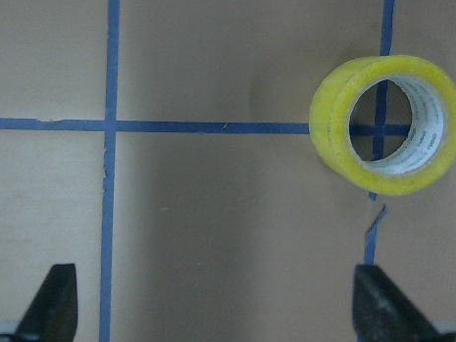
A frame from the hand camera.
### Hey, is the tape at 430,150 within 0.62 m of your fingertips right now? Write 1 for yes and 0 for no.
1

